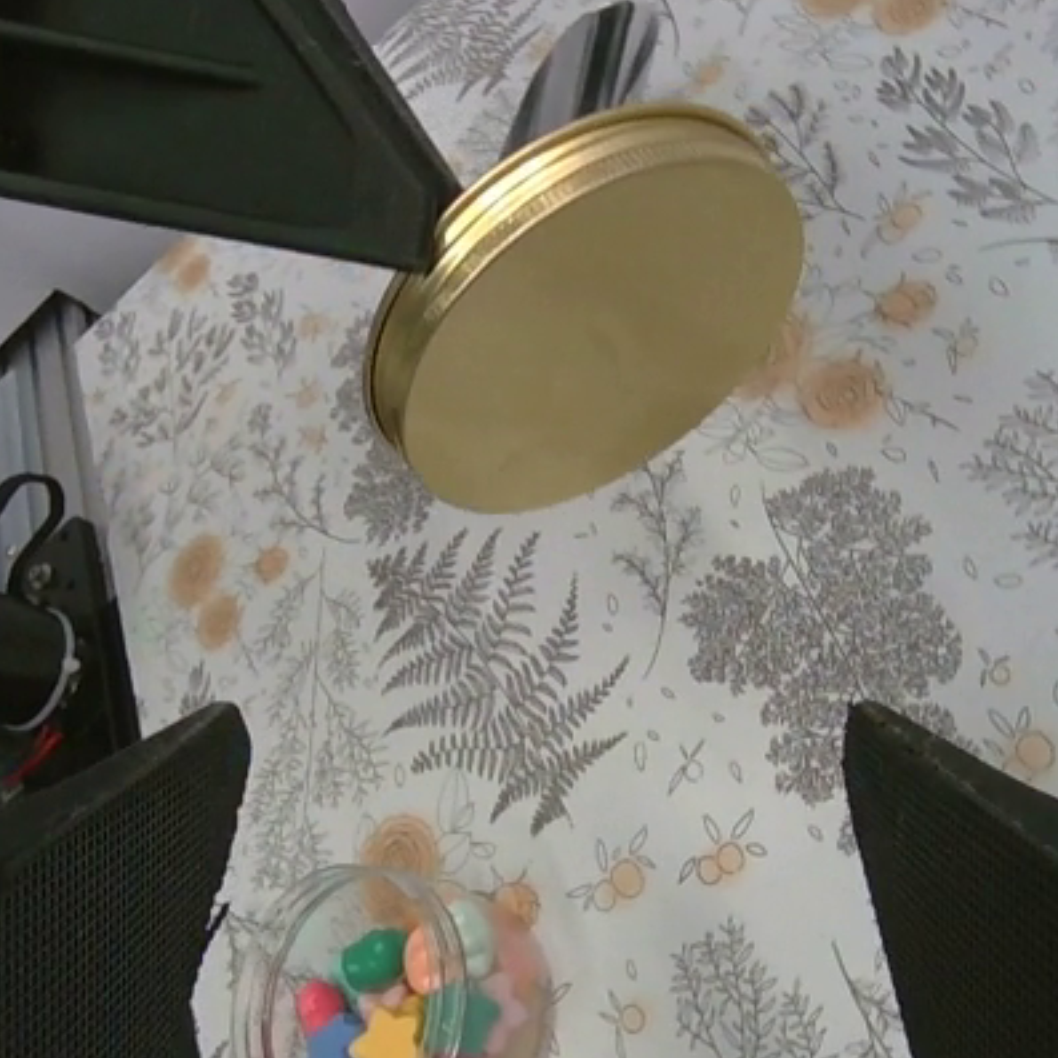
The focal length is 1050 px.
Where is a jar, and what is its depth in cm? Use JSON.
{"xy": [478, 1032], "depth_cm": 31.1}
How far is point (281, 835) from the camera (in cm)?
43.5
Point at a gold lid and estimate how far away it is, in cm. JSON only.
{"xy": [614, 278], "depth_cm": 17.0}
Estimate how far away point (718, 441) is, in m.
0.390
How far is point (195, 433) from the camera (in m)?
0.580
